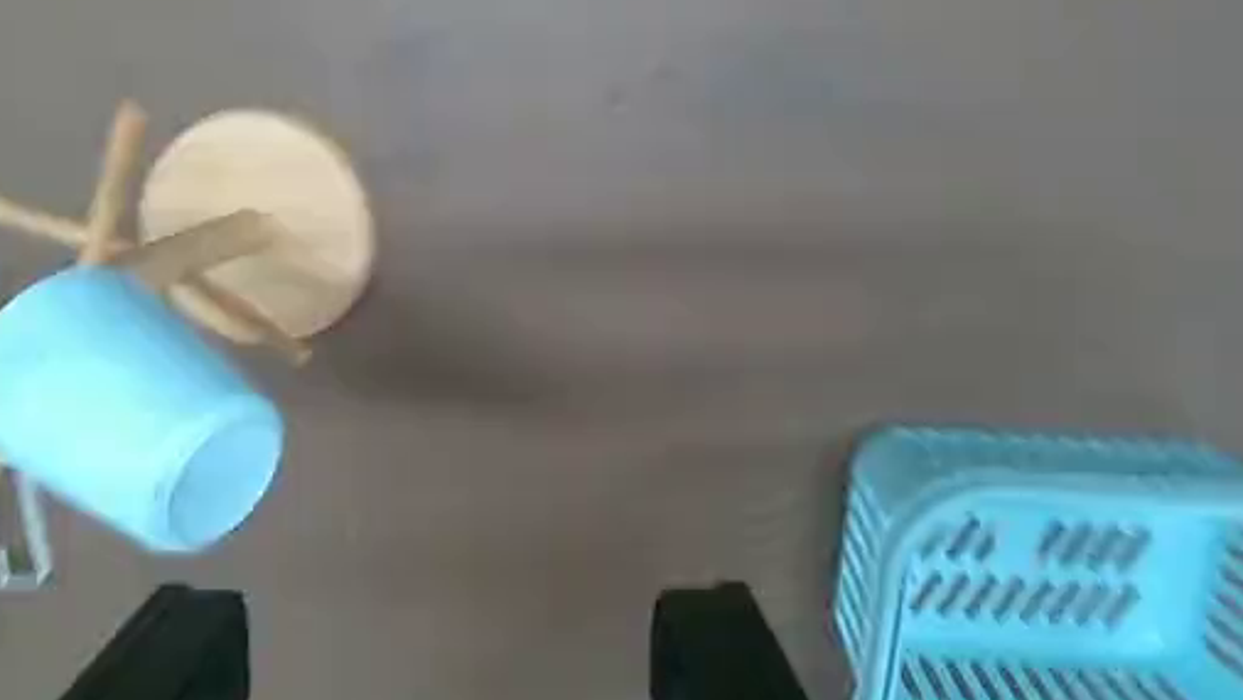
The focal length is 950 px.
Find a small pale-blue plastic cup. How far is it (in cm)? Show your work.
Location: (97, 391)
Edges: (67, 500), (182, 320)
Size in pixels = √((182 − 67)² + (500 − 320)²) = 214 px
Actual size ≈ 6.8 cm
Depth = focal length × actual size / size in pixels = 950 × 6.8 / 214 = 30.2 cm
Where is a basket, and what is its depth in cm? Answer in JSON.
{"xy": [1067, 607], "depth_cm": 63.1}
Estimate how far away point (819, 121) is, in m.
0.576
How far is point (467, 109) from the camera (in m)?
0.589
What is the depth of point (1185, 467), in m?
0.553
